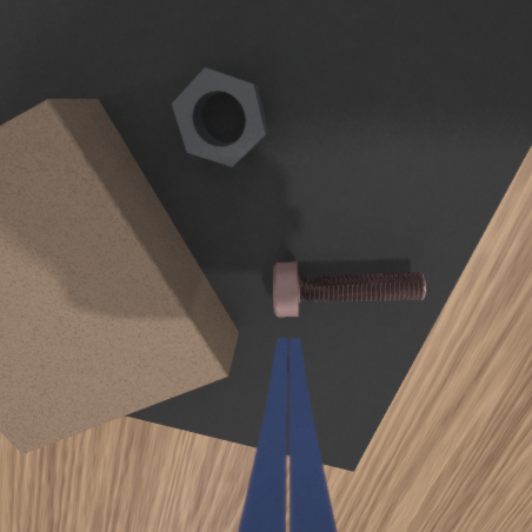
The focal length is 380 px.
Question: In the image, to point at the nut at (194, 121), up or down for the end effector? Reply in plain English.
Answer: Going by the hand-eye camera, the hand must shift toward the nut at (194, 121) up.

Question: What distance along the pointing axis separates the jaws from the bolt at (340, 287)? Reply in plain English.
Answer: In the gripper's forward direction, the gap from the tips to the bolt at (340, 287) measures 7 cm.

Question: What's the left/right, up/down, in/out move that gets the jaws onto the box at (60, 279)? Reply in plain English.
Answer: The arm brings its fingertips to the box at (60, 279) by translating the gripper 11 cm left, 1 cm up and 4 cm forward.

